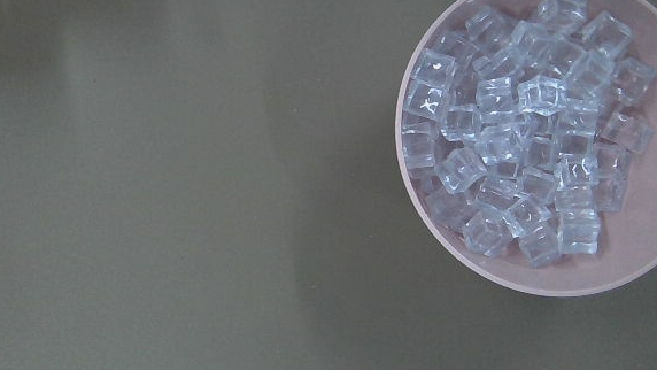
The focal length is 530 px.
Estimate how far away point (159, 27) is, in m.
0.41
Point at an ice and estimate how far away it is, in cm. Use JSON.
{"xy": [627, 130], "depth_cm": 37.1}
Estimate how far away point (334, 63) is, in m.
0.42
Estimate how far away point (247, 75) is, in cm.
41.6
